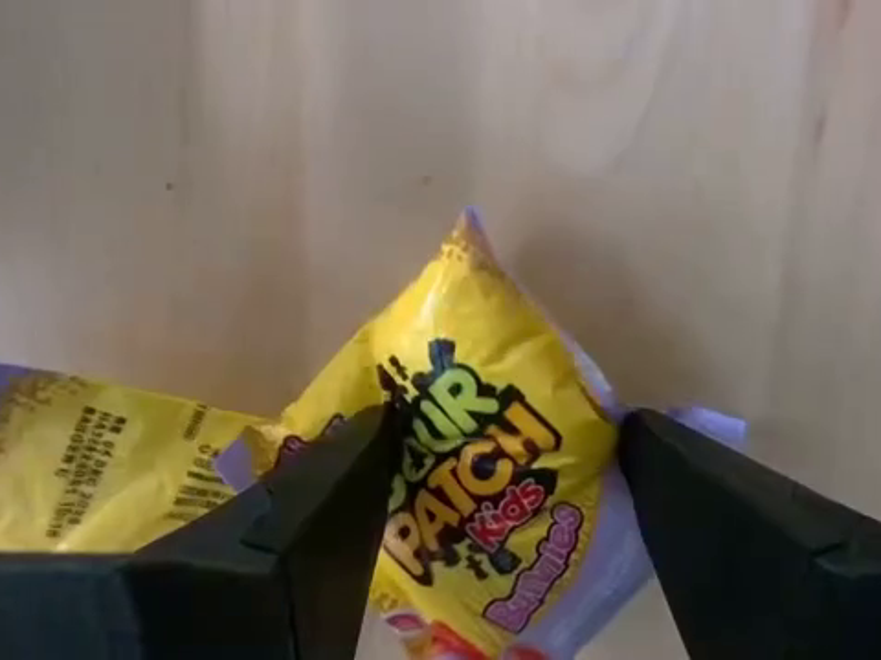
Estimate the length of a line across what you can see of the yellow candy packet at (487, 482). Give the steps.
Physical size: about 6.8 cm
Edge pixels: (347, 342), (616, 610)
Size in the image = sqrt((616 - 347)^2 + (610 - 342)^2) = 380 px
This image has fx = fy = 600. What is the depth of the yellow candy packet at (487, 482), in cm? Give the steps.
Depth = focal length * physical size / size in the image = 600 * 6.8 / 380 = 10.7 cm
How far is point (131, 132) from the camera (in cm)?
10.5
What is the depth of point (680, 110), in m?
0.103
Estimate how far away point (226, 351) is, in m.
0.113
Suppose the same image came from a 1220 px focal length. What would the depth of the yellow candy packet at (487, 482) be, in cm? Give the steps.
Depth = focal length * physical size / size in the image = 1220 * 6.8 / 380 = 21.8 cm
